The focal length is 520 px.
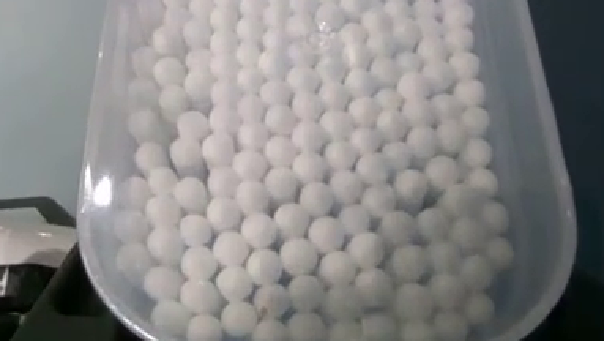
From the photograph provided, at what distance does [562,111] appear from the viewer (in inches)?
6.43

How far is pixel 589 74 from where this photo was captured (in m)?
0.169

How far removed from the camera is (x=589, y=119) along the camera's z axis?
0.163 m

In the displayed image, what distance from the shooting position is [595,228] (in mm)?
150

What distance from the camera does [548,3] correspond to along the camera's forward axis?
0.587 feet

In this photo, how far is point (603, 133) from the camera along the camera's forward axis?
161 millimetres
